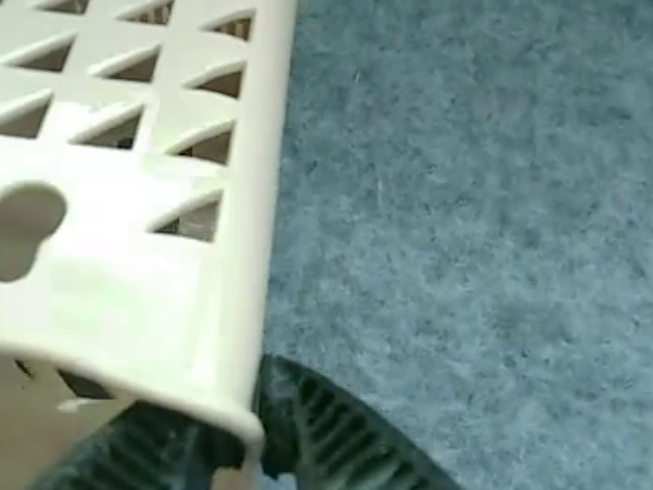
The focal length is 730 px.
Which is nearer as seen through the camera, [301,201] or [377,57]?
[301,201]

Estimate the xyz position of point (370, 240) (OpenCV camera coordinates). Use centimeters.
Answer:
(1.4, -0.2, 22.5)

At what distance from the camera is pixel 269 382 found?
11.9 cm

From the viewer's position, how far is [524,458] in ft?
0.677

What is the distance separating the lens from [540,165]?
24.0 centimetres

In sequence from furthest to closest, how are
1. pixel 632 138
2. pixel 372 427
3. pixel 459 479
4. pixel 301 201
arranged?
1. pixel 632 138
2. pixel 301 201
3. pixel 459 479
4. pixel 372 427

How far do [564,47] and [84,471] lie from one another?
0.223 metres

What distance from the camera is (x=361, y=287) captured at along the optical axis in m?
0.219

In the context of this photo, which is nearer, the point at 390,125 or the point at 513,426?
the point at 513,426

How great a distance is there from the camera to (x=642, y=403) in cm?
21.5

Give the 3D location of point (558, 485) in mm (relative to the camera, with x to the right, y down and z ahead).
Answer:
(64, 66, 205)

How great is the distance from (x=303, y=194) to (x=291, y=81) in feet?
0.136

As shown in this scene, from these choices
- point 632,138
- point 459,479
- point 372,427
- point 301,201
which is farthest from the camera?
point 632,138

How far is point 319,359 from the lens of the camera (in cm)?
21.0

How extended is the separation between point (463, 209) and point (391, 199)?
0.90 inches

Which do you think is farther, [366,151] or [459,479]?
[366,151]

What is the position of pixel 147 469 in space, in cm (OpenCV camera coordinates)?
(-2.3, 3.0, 9.6)

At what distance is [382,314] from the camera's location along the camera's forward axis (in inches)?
8.53

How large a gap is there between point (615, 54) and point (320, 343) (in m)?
0.148

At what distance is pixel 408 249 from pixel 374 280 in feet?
0.049

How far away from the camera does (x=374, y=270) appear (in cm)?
22.1

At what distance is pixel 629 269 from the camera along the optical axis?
9.06 inches

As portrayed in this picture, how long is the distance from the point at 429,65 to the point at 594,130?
0.194 ft
